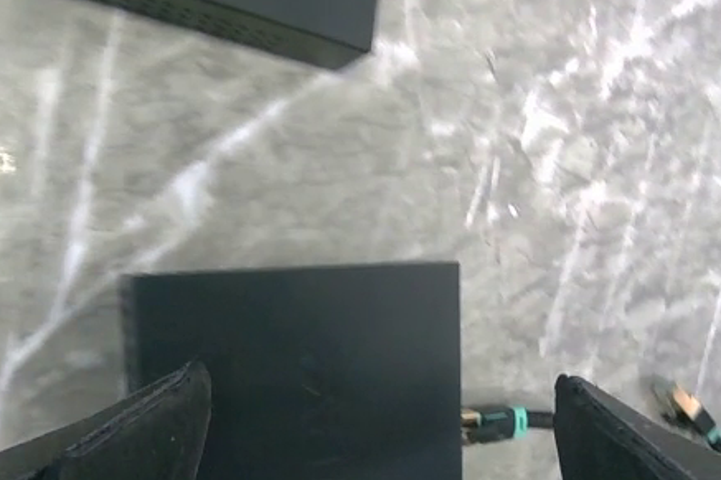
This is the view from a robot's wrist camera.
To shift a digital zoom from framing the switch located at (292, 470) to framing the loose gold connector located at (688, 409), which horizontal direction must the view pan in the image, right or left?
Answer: Right.
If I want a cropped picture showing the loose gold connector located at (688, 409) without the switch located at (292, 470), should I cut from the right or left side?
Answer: Left.
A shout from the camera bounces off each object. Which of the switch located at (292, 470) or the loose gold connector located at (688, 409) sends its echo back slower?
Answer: The loose gold connector.
